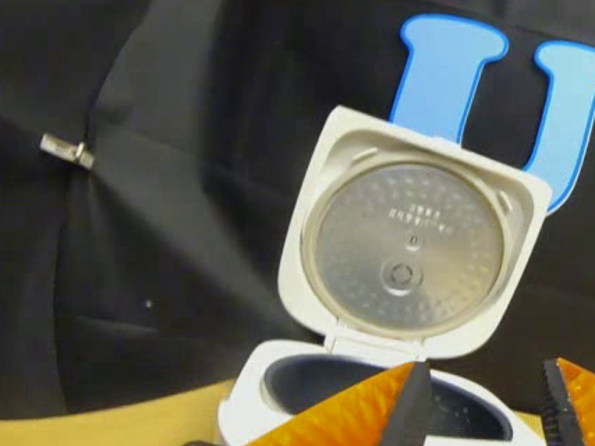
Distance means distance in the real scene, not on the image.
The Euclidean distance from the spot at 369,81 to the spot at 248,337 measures 53.4cm.
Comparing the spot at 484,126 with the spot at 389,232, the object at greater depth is the spot at 484,126.
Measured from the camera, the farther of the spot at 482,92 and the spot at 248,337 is the spot at 248,337.
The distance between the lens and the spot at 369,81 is 63.8cm.
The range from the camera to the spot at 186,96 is 77.1cm.
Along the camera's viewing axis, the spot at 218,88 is 77.6cm out.
